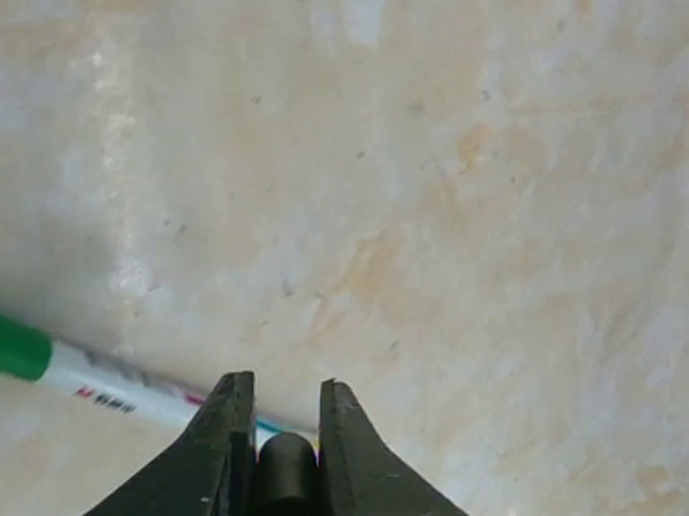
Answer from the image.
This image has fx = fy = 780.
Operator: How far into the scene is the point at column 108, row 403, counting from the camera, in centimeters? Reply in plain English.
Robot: From the lens, the point at column 108, row 403 is about 17.2 cm away.
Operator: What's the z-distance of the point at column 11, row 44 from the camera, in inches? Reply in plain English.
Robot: Relative to the camera, the point at column 11, row 44 sits at a depth of 5.9 in.
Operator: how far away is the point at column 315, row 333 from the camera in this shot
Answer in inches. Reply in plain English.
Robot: From where the picture was taken, the point at column 315, row 333 is about 8.6 in away.
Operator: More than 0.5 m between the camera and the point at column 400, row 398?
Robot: no
